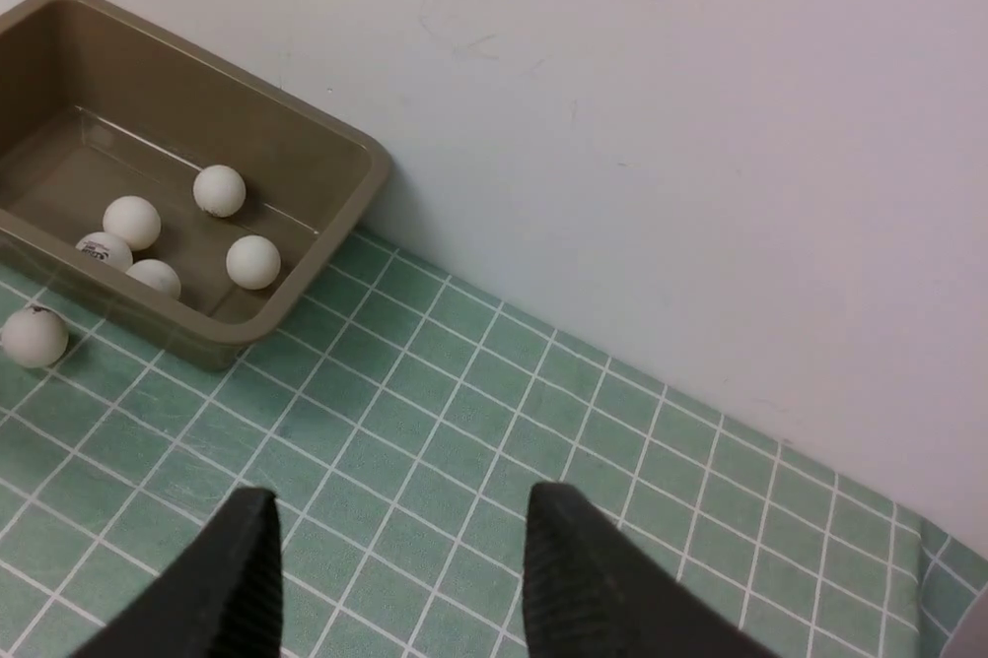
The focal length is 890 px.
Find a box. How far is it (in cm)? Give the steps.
Position in the image: (74, 112)
Edge pixels: (47, 285), (179, 38)
Size in pixels = sqrt((179 - 47)^2 + (285 - 38)^2) = 280 px
Physical size ≈ 21.2 cm
Depth = focal length * physical size / size in pixels = 890 * 21.2 / 280 = 67.4 cm
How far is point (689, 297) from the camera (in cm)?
64.7
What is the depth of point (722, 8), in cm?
50.0
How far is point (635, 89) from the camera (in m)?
0.555
